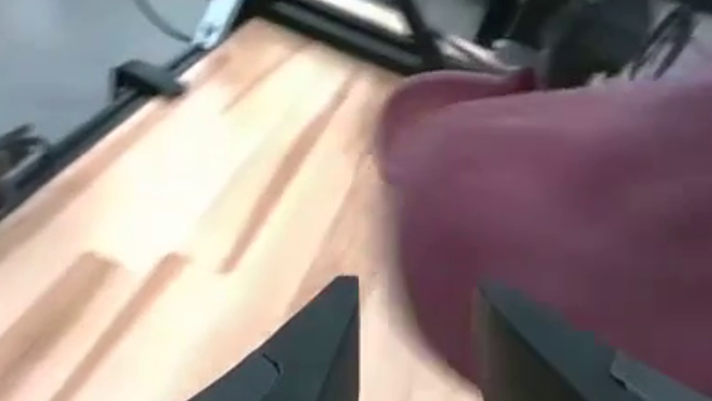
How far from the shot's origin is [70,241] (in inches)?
14.66

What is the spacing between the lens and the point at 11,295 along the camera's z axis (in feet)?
1.092

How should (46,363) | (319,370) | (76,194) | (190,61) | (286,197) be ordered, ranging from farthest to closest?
1. (190,61)
2. (286,197)
3. (76,194)
4. (46,363)
5. (319,370)

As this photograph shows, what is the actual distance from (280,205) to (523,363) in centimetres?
38.7

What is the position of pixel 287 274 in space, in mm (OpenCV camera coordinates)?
(-46, 50, 406)

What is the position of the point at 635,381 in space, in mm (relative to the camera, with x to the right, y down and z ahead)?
(31, 20, 66)

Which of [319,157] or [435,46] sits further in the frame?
[435,46]

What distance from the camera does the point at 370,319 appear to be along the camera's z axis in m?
0.399

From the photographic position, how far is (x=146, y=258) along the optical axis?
381mm

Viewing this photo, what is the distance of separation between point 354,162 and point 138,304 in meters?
0.237

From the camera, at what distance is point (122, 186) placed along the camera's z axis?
0.421m

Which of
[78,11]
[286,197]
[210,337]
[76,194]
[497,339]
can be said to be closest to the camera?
[497,339]

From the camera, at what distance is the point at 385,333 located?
0.393 metres

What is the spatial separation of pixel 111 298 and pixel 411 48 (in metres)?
0.472

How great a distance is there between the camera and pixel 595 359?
0.237ft

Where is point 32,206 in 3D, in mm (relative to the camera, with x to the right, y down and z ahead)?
(-208, 4, 384)

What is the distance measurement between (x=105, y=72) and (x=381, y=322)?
6.133 ft

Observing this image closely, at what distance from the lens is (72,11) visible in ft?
7.253

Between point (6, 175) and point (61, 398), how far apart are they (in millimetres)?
148

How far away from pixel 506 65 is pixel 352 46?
0.220 metres

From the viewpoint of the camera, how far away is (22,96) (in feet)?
5.830

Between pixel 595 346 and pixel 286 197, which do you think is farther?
pixel 286 197

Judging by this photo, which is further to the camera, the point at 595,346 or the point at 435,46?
the point at 435,46
